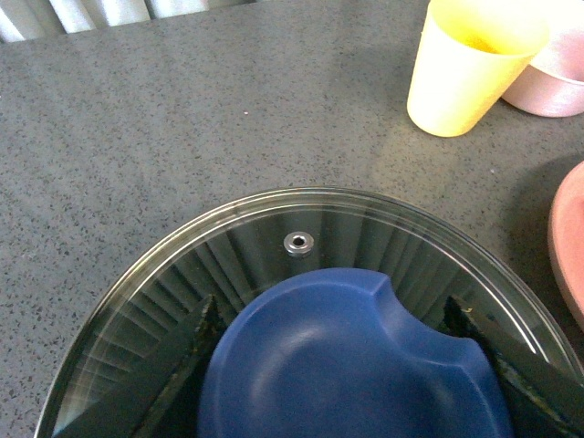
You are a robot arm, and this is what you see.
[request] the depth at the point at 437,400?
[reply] It's 7.7 centimeters away.
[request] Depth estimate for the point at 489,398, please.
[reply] Roughly 7.2 centimeters from the viewpoint.
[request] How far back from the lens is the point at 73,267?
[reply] 22.8 centimeters, roughly.
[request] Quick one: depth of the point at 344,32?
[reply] I'd say 36.5 centimeters.
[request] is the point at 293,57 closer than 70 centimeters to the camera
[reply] yes
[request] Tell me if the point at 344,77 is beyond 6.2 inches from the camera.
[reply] yes
